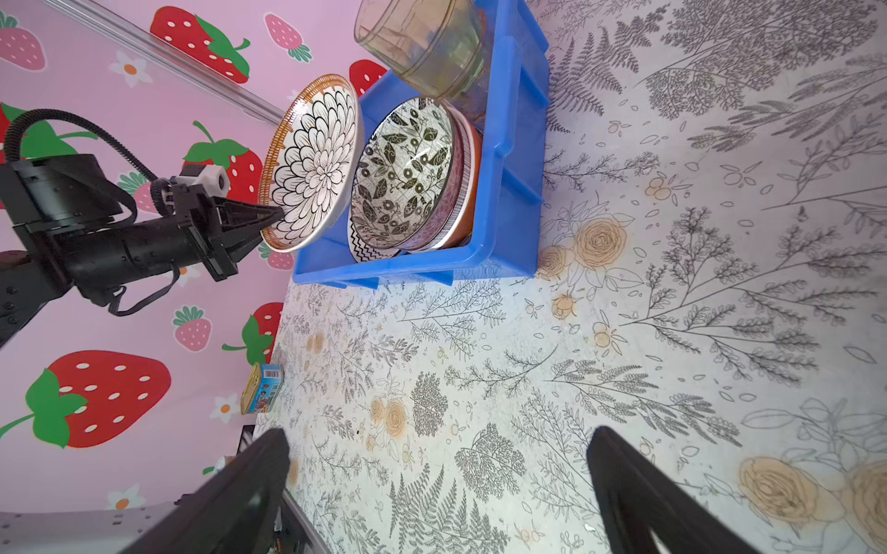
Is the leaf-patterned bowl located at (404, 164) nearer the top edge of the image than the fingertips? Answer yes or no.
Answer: yes
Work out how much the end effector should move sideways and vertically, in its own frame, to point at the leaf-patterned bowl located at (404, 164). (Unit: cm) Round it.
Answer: 3 left / 4 up
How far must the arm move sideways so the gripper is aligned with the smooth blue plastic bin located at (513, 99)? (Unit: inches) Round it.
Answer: 2 right
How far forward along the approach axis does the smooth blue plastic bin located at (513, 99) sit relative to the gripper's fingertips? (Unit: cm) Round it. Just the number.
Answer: 19
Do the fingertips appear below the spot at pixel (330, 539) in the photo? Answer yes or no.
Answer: no
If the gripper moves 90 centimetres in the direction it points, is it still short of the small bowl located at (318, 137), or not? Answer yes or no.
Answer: no
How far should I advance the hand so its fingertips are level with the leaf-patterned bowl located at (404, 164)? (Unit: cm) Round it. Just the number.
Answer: 25
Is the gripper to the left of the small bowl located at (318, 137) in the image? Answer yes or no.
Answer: no
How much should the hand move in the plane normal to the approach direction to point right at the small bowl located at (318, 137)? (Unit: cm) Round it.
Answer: 15 left / 5 up
